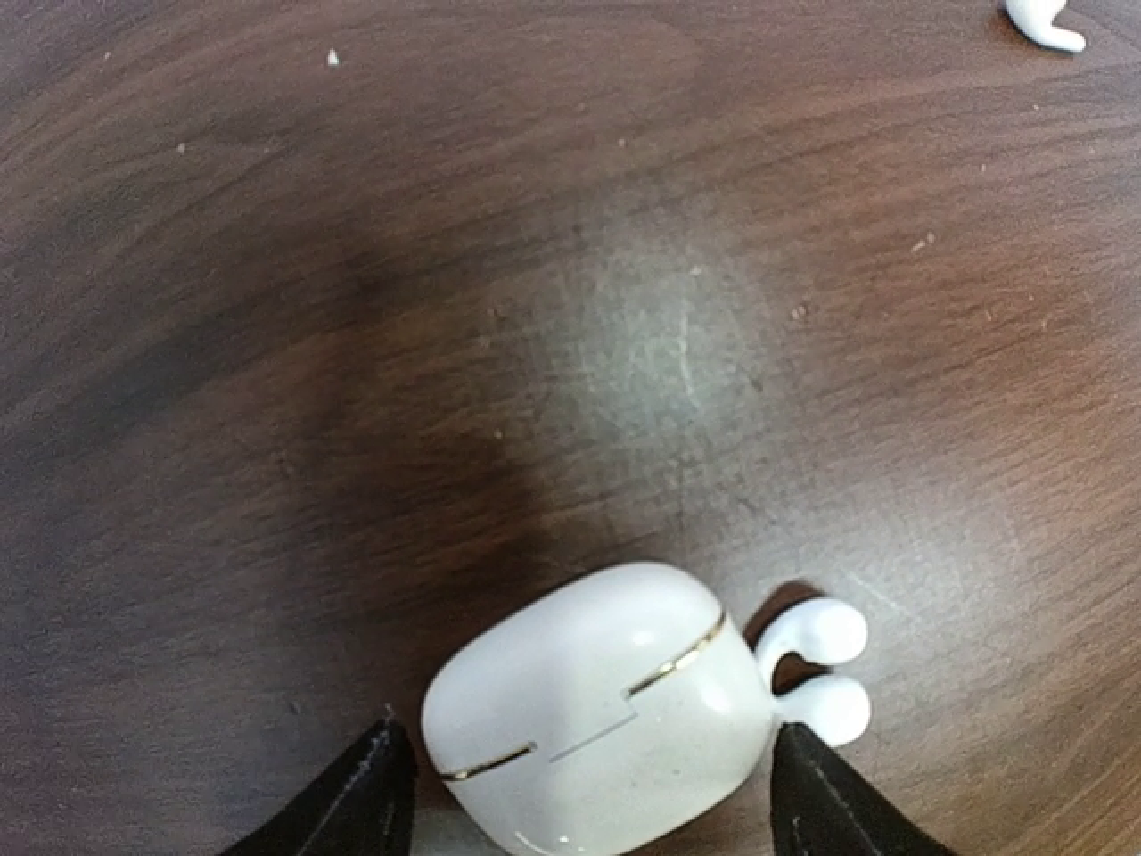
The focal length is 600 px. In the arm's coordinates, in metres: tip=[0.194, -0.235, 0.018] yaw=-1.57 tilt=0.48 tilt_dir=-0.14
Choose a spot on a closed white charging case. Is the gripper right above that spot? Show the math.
Closed white charging case: pixel (598, 714)
Spot straight below the gripper: (592, 757)
Offset right in the picture ~ 0.000 m
Offset up in the picture ~ 0.014 m
Picture right, in the arm's axes = (cos(yaw), sin(yaw)) = (cos(-1.57), sin(-1.57)) = (0.001, -1.000)
Picture up, in the arm's axes = (-sin(yaw), cos(yaw)) = (1.000, 0.001)
Move = offset right * picture right + offset up * picture up = 0.000 * (0.001, -1.000) + 0.014 * (1.000, 0.001) = (0.014, 0.000) m
Target = tip + move = (0.194, -0.235) + (0.014, 0.000) = (0.208, -0.235) m
Length of the move = sqrt(0.014**2 + 0.000**2) = 0.014 m
Lined up (within 0.02 m)? 0.014 < 0.02, so yes
